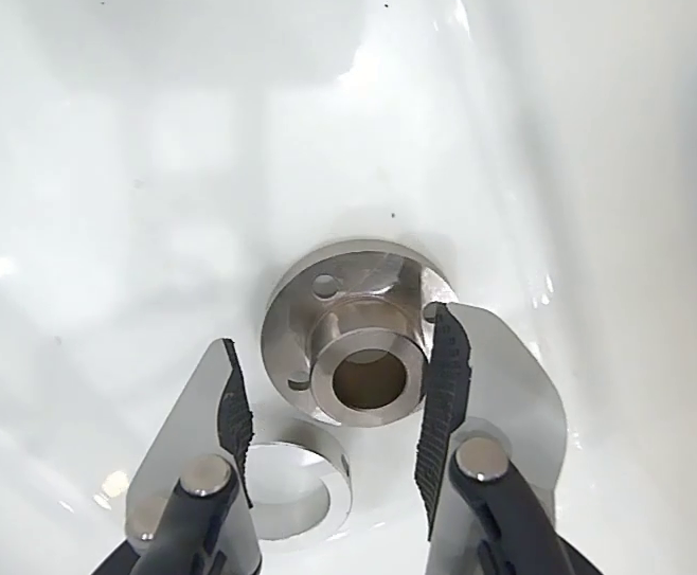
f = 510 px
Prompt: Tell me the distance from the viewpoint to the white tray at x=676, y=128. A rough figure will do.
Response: 12cm.

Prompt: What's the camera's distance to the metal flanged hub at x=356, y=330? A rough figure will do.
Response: 12cm.

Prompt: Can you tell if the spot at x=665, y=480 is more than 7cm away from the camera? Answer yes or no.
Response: Yes.

